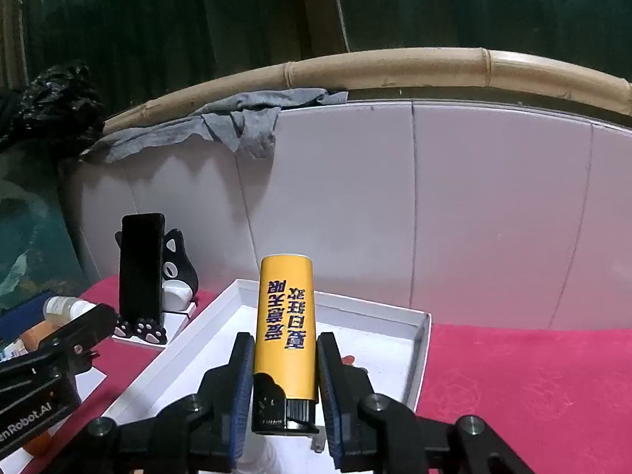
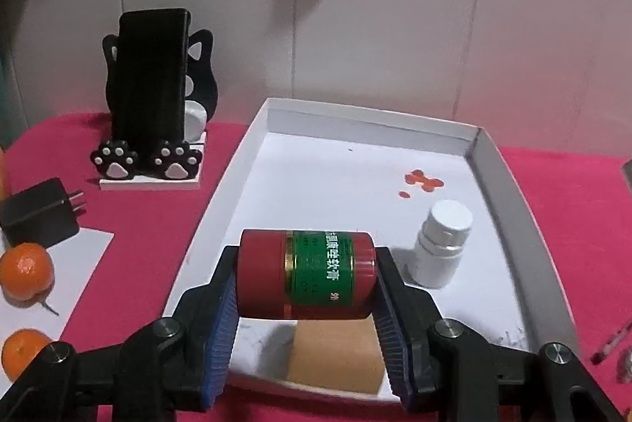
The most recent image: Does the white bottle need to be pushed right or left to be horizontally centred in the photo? left
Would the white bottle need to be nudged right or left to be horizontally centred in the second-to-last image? right
